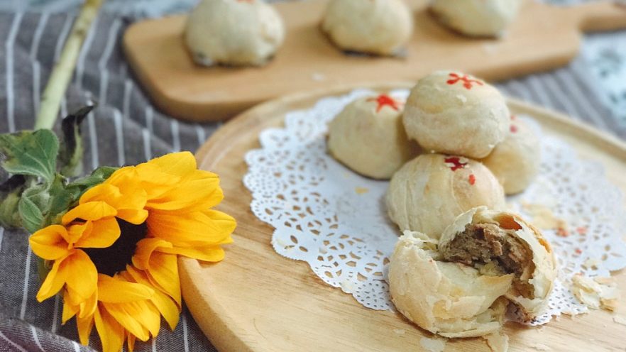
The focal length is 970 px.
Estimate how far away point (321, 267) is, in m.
0.46
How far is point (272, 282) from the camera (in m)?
0.45
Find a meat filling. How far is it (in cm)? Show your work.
Pixel: (492, 253)
Edges: (455, 237), (534, 270)
Apparent size = sqrt((534 - 455)^2 + (270 - 237)^2) = 86 px
Actual size: about 3.7 cm
Distance = focal length * actual size / apparent size = 970 * 3.7 / 86 = 41.7 cm
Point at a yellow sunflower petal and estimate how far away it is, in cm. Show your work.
Pixel: (191, 227)
Edges: (147, 226), (234, 228)
Apparent size = sqrt((234 - 147)^2 + (228 - 226)^2) = 87 px
Actual size: about 3.9 cm
Distance = focal length * actual size / apparent size = 970 * 3.9 / 87 = 43.5 cm
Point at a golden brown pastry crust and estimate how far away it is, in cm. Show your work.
Pixel: (440, 192)
Edges: (386, 202), (497, 179)
Apparent size = sqrt((497 - 386)^2 + (202 - 179)^2) = 113 px
Actual size: about 5.4 cm
Distance = focal length * actual size / apparent size = 970 * 5.4 / 113 = 46.4 cm
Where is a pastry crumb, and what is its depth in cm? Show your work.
Pixel: (596, 292)
Edges: (572, 283), (617, 299)
Apparent size = sqrt((617 - 572)^2 + (299 - 283)^2) = 48 px
Actual size: about 2.3 cm
Distance = focal length * actual size / apparent size = 970 * 2.3 / 48 = 46.5 cm
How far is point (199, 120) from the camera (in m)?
0.60
